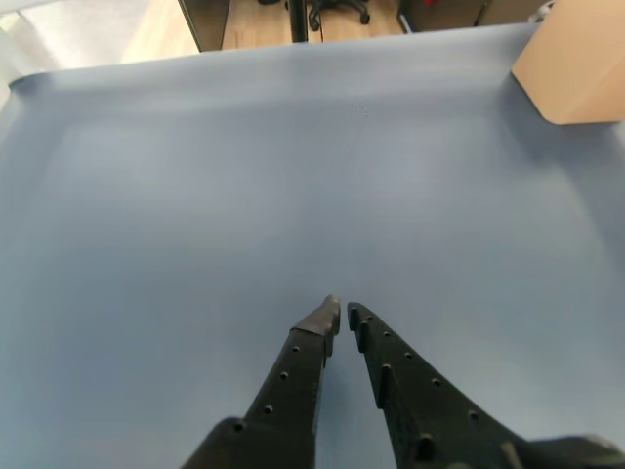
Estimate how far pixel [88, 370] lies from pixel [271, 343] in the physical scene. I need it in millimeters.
I get 124 mm.
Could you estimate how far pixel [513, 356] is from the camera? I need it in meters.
It's about 0.145 m away.
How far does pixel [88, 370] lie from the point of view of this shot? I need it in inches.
Around 6.2 in.
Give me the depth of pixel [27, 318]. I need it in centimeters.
Its depth is about 17.5 cm.
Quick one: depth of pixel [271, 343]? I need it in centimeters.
The depth is 15.7 cm.
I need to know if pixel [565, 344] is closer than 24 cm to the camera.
Yes.
